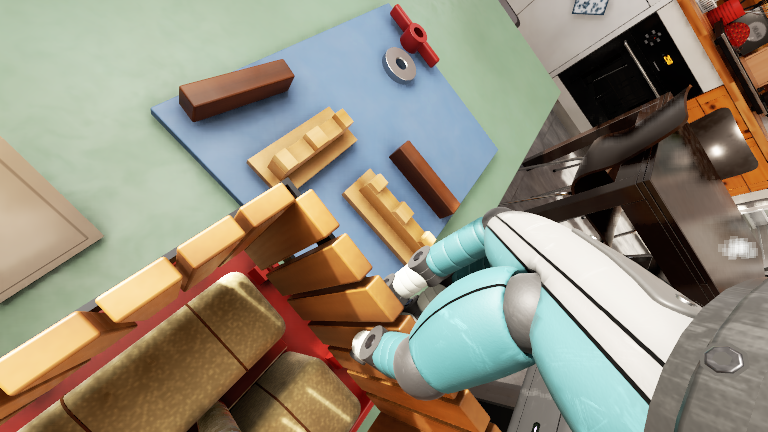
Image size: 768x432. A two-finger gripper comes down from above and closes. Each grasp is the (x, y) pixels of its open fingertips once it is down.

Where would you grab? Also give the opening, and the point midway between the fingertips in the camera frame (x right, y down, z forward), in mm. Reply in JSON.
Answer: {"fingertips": [[225, 68], [256, 118]], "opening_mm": 62, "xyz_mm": [-156, -134, 348]}

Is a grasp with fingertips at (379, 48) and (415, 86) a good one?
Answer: Yes

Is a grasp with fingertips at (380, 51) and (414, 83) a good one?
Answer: Yes

